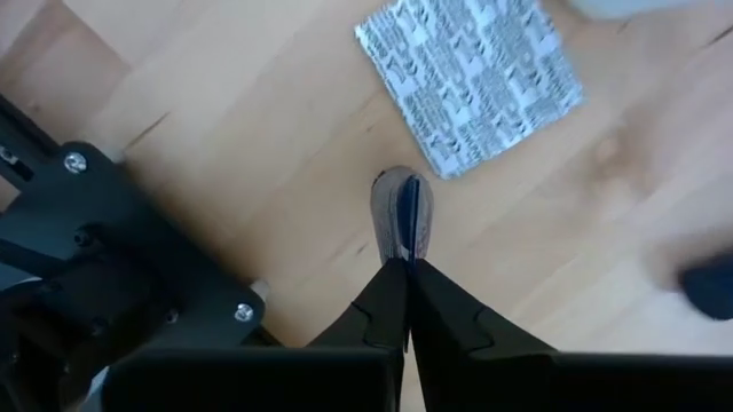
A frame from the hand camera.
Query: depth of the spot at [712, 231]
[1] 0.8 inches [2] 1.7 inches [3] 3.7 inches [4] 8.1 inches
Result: 4
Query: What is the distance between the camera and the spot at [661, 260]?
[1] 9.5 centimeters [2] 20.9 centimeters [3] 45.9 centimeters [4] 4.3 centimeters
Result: 2
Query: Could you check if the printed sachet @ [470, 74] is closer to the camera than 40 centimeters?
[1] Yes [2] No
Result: 1
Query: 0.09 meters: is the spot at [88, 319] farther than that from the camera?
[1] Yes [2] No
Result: 1
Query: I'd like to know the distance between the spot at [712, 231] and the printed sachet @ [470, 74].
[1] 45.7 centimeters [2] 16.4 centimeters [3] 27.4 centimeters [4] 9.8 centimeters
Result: 2
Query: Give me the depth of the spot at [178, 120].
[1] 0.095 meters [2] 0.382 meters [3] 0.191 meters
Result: 3
